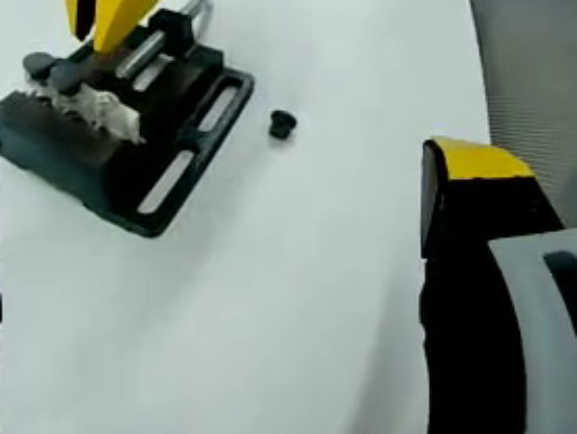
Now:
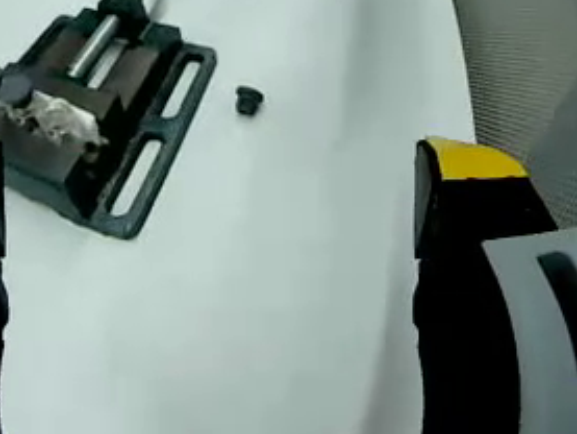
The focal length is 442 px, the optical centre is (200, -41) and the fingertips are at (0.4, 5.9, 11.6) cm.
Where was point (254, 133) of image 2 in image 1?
[284, 154]
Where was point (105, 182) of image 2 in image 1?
[137, 180]
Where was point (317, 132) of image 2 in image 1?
[345, 158]
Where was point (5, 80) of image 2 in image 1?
[54, 69]
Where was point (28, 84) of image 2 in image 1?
[76, 76]
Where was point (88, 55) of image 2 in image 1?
[135, 62]
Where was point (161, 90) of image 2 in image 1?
[200, 106]
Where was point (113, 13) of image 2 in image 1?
[162, 29]
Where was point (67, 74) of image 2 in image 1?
[114, 74]
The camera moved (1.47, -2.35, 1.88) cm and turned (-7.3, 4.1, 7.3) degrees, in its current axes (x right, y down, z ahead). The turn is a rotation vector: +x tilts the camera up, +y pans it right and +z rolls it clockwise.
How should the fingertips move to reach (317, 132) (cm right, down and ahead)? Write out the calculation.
Same point in image 1: (345, 158)
Lens distortion: too large to triangulate
Depth by eye: about 25.0 cm
Right of the camera: about 7.2 cm
Down from the camera: about 10.6 cm
From the fingertips = (right, down, depth) - fingertips = (7.2, 10.6, 25.0) - (0.4, 5.9, 11.6) = (6.8, 4.7, 13.4) cm
Is that point where the fingertips would close? no
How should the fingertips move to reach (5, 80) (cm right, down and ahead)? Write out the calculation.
Same point in image 1: (54, 69)
Lens distortion: too large to triangulate
Depth by eye: about 21.0 cm
Right of the camera: about -10.3 cm
Down from the camera: about 6.4 cm
From the fingertips = (right, down, depth) - fingertips = (-10.3, 6.4, 21.0) - (0.4, 5.9, 11.6) = (-10.7, 0.5, 9.4) cm
Is that point where the fingertips would close? no
